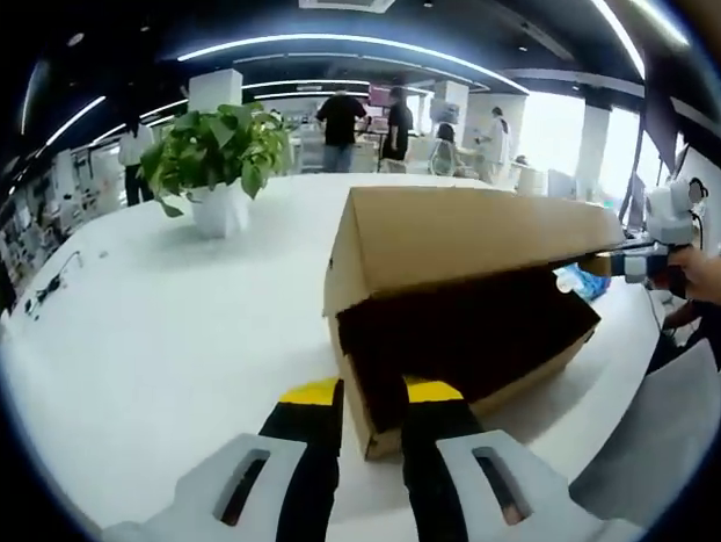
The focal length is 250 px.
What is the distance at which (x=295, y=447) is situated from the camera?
0.06m

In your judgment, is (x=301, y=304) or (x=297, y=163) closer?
(x=301, y=304)

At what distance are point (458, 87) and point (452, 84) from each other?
194 millimetres

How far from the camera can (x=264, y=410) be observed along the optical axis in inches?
7.88

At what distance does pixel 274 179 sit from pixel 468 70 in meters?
5.47

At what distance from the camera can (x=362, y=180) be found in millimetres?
945

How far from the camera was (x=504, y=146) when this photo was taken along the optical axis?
111.22 inches

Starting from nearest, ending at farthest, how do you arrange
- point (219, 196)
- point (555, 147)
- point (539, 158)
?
point (219, 196) < point (555, 147) < point (539, 158)

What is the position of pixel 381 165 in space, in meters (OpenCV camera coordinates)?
(0.242, -1.234, 2.674)

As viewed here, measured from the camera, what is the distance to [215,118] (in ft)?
1.04

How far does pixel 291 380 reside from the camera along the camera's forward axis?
0.767ft

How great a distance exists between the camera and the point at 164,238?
1.632ft

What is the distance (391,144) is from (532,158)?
3.56m

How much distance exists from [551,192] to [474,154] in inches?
58.62

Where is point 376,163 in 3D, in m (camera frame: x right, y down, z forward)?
(0.190, -1.378, 2.918)

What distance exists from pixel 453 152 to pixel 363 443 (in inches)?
125.32

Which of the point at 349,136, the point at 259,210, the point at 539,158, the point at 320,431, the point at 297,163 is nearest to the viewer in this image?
the point at 320,431

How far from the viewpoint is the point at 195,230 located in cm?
53.3

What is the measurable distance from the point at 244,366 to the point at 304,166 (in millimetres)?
3079

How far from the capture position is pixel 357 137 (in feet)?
9.51

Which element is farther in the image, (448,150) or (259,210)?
(448,150)

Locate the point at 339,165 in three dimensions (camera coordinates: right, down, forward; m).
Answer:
(-0.264, -1.252, 2.721)

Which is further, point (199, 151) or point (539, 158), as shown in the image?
point (539, 158)
